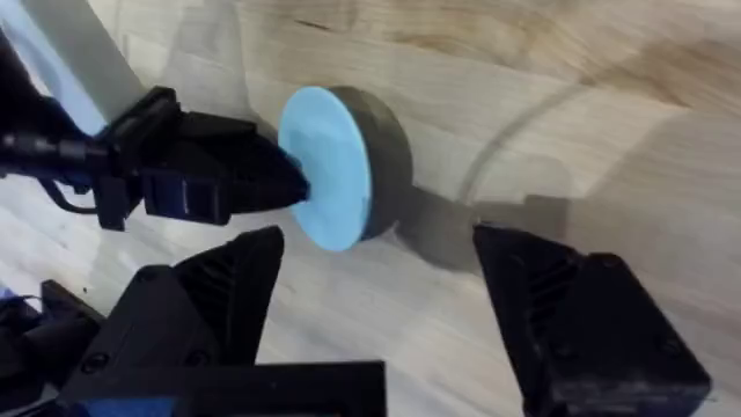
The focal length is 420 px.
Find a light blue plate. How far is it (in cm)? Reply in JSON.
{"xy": [320, 137], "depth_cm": 29.3}
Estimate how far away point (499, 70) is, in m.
0.253
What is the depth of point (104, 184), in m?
0.256
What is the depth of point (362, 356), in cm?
34.1
